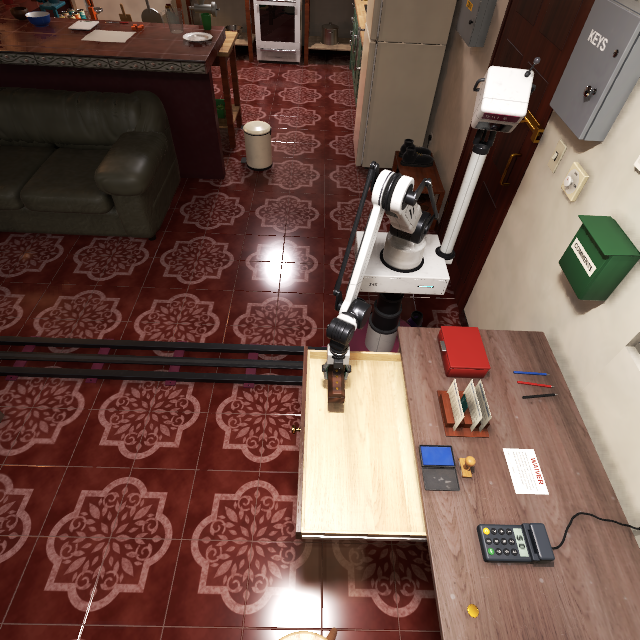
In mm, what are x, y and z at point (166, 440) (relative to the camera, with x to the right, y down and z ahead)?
(-797, 626, 2162)

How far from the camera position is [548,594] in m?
1.129

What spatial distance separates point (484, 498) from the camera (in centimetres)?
129.0

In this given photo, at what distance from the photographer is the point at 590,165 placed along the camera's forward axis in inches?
60.64

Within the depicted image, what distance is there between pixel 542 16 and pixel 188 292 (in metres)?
2.466

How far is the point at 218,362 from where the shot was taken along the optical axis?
8.077ft

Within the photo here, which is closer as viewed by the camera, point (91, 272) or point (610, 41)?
point (610, 41)

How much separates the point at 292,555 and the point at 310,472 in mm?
670

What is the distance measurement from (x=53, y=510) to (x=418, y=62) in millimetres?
3836

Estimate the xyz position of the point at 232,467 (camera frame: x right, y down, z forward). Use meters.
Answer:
(-0.438, 0.739, 2.084)

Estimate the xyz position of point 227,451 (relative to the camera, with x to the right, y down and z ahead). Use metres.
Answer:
(-0.475, 0.675, 2.137)

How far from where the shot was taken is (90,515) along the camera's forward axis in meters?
1.911

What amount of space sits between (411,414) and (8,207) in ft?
10.019

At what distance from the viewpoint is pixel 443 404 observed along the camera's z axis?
4.785ft

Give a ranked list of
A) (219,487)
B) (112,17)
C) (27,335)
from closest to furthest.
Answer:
(219,487)
(27,335)
(112,17)

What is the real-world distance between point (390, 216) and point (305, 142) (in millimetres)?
3340

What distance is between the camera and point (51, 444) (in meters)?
2.122

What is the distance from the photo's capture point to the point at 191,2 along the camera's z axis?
5.792 metres

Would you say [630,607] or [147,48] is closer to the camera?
[630,607]

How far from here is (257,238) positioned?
3286 mm

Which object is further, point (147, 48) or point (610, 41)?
point (147, 48)

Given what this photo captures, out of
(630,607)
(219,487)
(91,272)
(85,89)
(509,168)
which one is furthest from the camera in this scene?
(85,89)

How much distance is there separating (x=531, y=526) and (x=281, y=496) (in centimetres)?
116.2
